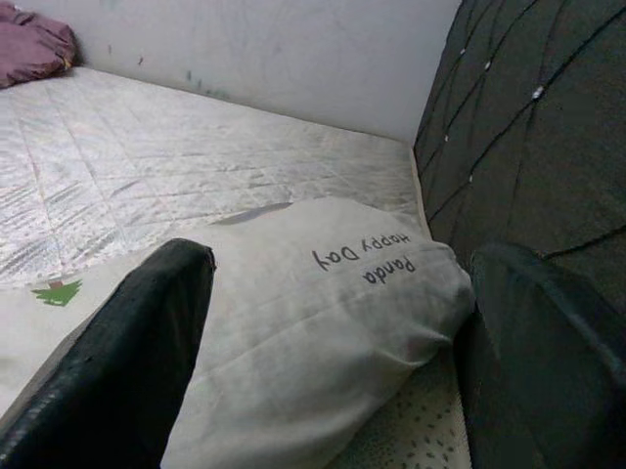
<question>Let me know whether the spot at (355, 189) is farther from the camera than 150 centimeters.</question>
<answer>no</answer>
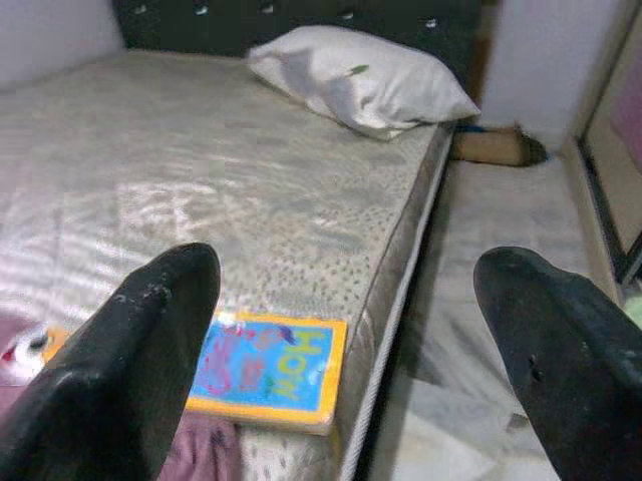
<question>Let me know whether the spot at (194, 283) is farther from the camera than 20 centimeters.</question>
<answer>no</answer>
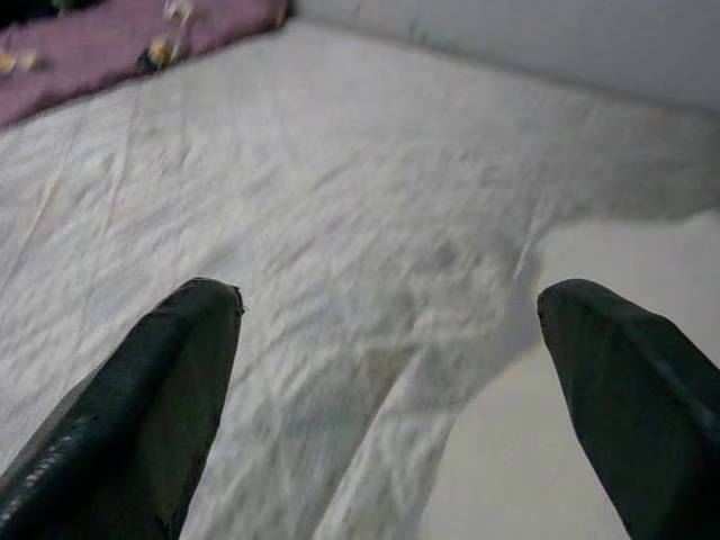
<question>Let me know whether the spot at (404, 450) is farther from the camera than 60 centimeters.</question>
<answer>no</answer>
